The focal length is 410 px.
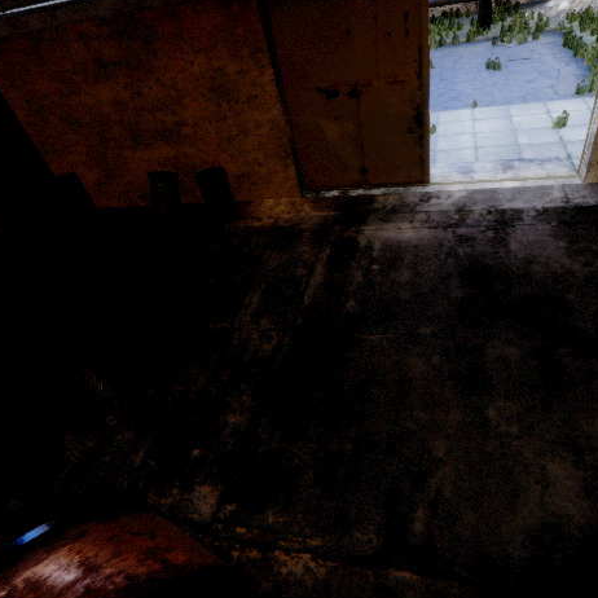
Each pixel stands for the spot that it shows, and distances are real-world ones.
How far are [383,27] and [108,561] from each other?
26.5 feet

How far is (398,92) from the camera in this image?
302 inches

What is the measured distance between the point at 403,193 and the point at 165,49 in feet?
17.1

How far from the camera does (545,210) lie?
7.04 metres

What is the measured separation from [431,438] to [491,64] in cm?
1569

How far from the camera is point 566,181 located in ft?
24.9

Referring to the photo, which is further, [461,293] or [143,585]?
[461,293]

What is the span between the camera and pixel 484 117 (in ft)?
38.8

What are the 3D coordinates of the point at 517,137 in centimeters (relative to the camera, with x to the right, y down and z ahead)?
(565, -412, 1038)

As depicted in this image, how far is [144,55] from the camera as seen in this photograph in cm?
830

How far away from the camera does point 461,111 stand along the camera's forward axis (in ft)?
41.0

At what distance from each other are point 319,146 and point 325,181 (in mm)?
771

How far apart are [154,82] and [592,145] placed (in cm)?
826

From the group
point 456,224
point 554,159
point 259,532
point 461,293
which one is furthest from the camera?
point 554,159

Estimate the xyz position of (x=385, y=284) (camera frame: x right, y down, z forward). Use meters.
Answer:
(1.39, -0.22, 6.45)

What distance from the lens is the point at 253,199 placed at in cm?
974

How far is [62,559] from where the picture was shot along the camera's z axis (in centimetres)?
230

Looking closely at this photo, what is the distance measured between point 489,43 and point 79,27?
16908mm

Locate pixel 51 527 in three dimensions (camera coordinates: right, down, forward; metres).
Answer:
(-1.42, 1.33, 2.47)

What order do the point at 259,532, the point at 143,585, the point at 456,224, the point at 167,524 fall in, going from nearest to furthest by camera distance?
the point at 143,585 < the point at 167,524 < the point at 259,532 < the point at 456,224

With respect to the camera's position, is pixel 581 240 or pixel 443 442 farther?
pixel 581 240

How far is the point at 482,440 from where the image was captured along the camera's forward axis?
4.15 metres

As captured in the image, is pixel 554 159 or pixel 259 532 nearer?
pixel 259 532
